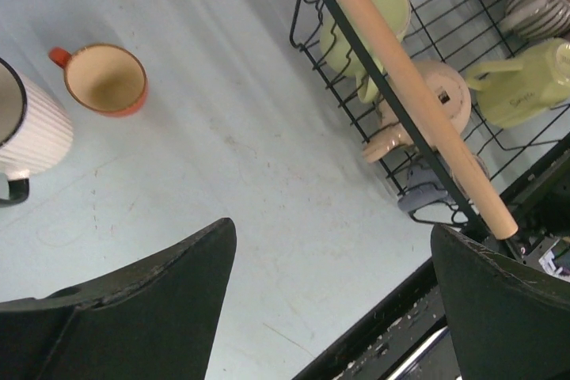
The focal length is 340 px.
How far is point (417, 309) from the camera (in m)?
0.45
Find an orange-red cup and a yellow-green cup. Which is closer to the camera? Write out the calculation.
Orange-red cup: pixel (103, 70), depth ≈ 32.9 cm
Yellow-green cup: pixel (532, 81), depth ≈ 40.2 cm
Depths: 32.9 < 40.2
Closer: orange-red cup
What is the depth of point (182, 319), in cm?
10.0
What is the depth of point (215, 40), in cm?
39.4
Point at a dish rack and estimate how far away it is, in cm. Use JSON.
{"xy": [455, 36], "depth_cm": 49.1}
